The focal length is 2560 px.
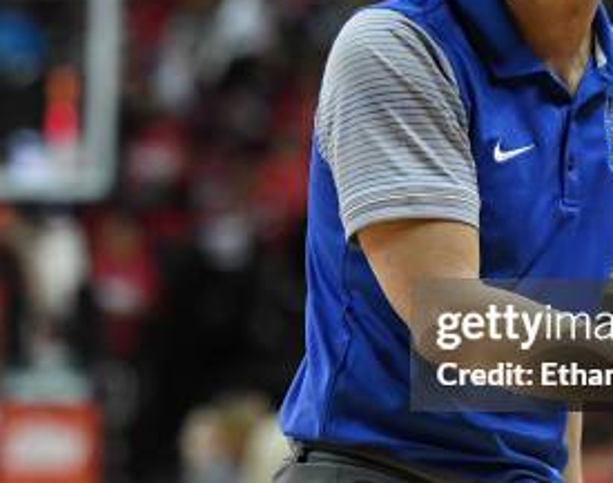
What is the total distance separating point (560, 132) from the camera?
3215mm

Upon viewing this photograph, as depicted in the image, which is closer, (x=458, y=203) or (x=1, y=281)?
(x=458, y=203)

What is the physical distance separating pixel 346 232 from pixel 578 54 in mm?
455

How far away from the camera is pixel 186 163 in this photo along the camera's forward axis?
17393 mm

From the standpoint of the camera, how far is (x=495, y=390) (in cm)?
303

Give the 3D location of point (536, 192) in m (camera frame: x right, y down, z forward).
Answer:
(0.28, -0.06, 3.15)

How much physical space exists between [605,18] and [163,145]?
45.9 feet

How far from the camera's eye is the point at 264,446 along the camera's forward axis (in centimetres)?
949

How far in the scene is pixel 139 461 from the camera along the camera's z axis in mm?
13972

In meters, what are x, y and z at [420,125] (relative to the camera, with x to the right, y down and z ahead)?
(0.14, -0.14, 3.05)

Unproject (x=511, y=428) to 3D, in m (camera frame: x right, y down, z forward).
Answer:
(0.25, 0.23, 3.15)

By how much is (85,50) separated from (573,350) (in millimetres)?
14146

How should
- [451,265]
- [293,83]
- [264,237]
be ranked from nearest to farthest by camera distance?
[451,265]
[264,237]
[293,83]

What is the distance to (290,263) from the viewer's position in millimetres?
14377

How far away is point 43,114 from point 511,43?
44.2 feet

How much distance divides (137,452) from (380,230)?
36.4 ft

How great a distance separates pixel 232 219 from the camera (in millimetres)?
16031

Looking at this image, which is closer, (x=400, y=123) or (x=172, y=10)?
(x=400, y=123)

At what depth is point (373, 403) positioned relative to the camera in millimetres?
3133

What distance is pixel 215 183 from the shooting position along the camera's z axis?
1695 centimetres

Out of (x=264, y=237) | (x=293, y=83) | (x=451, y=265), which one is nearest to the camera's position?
(x=451, y=265)

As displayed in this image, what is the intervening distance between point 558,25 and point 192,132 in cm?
1463

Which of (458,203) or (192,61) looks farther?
(192,61)
